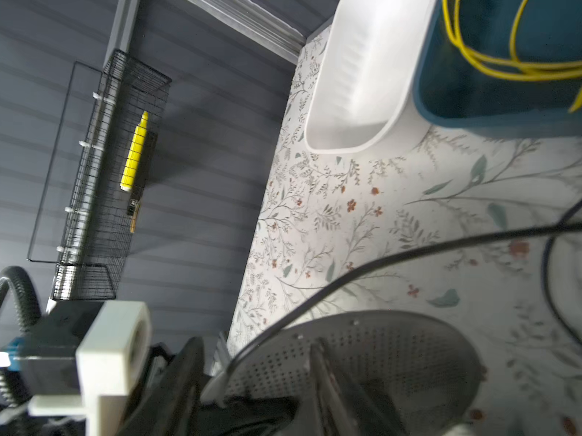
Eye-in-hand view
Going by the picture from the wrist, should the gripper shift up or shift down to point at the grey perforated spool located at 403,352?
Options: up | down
down

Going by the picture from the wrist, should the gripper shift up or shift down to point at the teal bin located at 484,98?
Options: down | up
up

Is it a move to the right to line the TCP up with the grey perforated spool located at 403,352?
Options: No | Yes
Yes

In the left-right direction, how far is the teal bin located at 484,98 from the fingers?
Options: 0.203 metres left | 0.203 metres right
0.203 metres right

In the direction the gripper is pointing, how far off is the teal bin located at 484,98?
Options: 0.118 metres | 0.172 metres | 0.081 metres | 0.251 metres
0.172 metres

